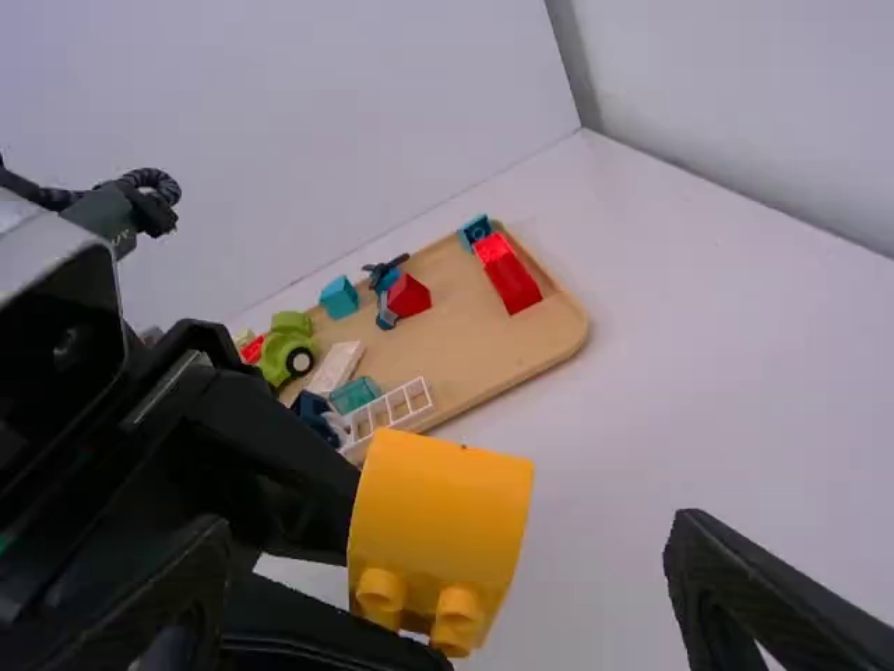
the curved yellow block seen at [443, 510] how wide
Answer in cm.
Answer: 3.1 cm
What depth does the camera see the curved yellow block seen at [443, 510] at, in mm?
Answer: 100 mm
